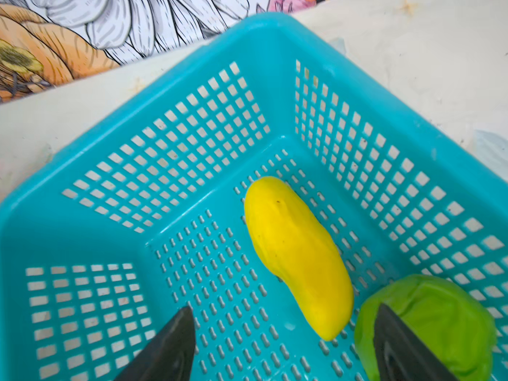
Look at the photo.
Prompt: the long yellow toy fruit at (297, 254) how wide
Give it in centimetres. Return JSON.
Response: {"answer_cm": 4.8}

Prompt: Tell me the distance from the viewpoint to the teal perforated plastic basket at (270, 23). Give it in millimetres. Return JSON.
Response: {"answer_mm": 183}

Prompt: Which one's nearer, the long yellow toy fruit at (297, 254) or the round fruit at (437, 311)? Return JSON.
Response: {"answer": "round fruit"}

